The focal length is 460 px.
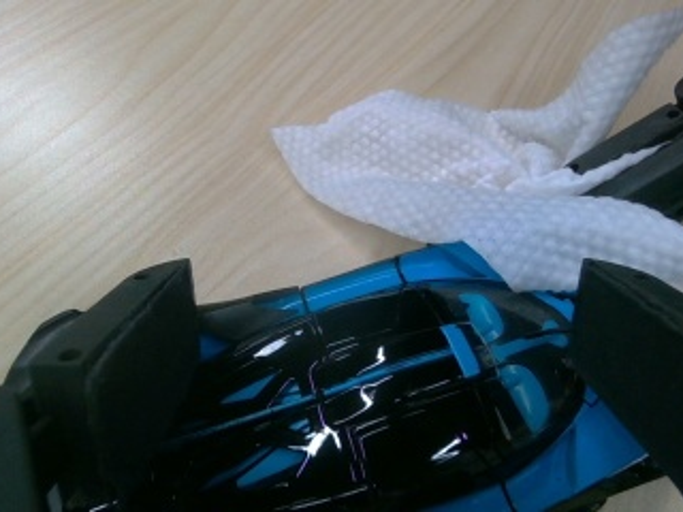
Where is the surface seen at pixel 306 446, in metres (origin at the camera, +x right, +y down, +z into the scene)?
(-0.006, 0.034, 0.083)

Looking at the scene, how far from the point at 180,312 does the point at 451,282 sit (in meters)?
0.062

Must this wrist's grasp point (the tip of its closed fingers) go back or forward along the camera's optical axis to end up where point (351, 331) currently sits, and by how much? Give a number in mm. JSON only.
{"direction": "back", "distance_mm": 18}

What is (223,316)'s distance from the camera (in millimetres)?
102

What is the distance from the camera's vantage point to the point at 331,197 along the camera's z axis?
0.154 metres

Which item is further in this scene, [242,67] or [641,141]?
[242,67]

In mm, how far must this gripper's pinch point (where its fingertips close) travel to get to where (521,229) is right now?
37

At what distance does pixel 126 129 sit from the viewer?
0.173 meters

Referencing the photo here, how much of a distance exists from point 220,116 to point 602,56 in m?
0.132

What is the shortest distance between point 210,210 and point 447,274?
8.2cm

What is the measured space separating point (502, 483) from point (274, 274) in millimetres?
83

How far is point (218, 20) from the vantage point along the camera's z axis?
21.4 centimetres

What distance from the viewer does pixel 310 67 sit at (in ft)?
0.645

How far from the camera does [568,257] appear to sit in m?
0.109

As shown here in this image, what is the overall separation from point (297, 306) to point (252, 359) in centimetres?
1.7

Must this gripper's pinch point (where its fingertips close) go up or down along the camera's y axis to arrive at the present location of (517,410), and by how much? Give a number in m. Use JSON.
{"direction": "down", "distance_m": 0.024}

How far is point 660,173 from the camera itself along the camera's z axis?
118 mm

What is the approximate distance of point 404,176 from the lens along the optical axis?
15.7 centimetres

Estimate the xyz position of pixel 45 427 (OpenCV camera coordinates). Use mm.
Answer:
(-36, 21, 56)

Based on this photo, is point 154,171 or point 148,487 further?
point 154,171

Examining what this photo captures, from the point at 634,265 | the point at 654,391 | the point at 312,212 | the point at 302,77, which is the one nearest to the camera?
the point at 654,391

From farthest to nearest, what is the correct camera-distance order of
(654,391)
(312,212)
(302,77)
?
1. (302,77)
2. (312,212)
3. (654,391)

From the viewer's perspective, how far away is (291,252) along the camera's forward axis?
0.145 metres

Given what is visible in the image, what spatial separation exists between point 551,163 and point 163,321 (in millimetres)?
126

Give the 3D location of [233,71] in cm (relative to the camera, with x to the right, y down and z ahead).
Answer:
(-4.6, -7.8, 19.4)

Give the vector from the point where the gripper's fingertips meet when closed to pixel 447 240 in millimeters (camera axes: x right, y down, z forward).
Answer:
(19, -11, 13)

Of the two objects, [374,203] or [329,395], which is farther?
[374,203]
